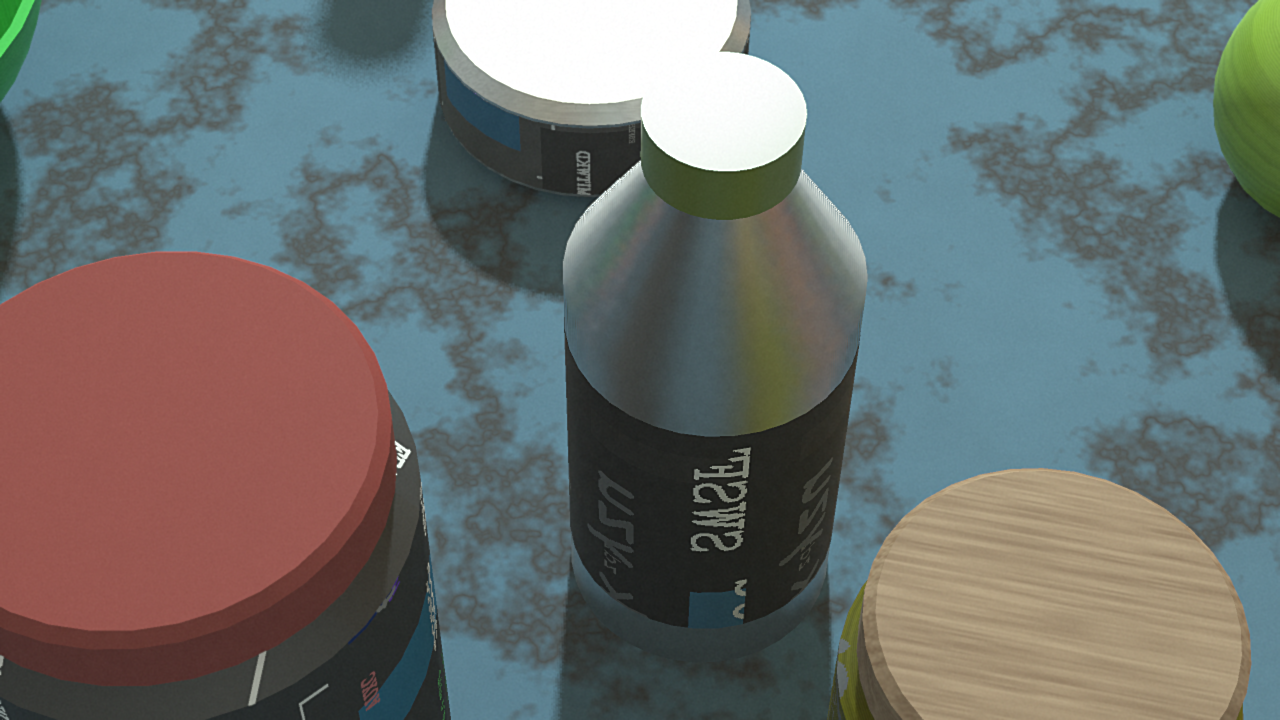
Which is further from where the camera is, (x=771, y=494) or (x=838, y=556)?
(x=838, y=556)

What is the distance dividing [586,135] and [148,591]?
25.4 cm

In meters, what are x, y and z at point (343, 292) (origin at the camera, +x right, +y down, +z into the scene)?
(-0.076, -0.017, 0.552)

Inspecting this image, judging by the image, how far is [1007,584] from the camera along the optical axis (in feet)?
1.186

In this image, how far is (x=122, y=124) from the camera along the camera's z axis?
58.8 centimetres

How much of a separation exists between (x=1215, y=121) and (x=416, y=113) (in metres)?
0.214

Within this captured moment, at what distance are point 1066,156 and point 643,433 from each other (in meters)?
0.210

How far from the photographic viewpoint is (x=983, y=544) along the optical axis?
1.202 feet

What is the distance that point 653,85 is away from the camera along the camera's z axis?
0.393 metres

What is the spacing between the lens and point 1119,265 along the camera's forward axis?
560mm

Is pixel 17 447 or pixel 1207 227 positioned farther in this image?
pixel 1207 227

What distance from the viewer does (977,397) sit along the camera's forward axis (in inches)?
21.00

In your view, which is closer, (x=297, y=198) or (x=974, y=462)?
(x=974, y=462)

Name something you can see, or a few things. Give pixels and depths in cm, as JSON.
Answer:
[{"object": "bottle", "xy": [709, 369], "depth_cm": 40.5}]

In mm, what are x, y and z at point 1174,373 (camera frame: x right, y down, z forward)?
(134, 3, 539)

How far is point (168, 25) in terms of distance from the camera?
61.2cm

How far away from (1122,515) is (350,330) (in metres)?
0.136

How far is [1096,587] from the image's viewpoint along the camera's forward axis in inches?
14.23
